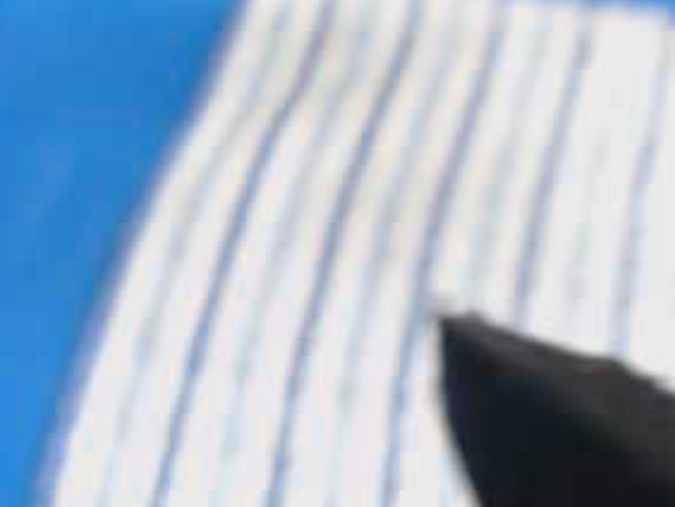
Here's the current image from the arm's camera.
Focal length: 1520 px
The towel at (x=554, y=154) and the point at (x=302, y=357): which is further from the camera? The more distant is the towel at (x=554, y=154).
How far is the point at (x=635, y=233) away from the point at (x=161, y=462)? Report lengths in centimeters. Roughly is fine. Estimated: 16 cm.
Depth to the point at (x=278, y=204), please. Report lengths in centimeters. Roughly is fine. I'd estimate 45 cm.
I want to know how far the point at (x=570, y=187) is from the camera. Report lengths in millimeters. About 463 mm from the camera.
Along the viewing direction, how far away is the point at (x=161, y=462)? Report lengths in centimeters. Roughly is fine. Estimated at 37 cm.
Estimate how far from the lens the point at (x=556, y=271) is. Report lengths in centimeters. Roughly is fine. 44 cm from the camera.
